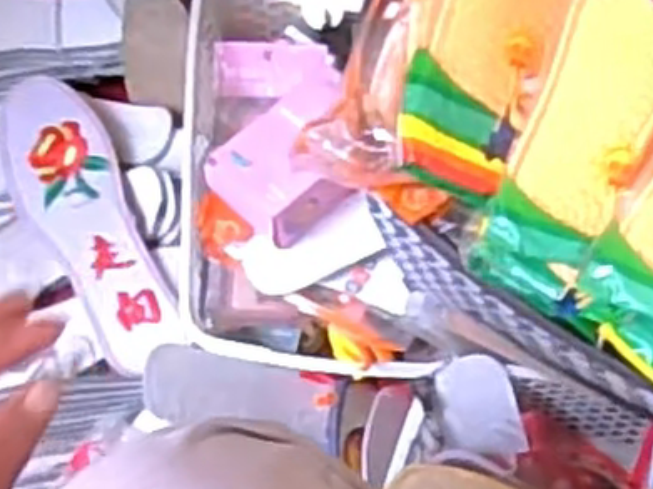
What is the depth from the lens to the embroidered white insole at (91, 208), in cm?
81.0
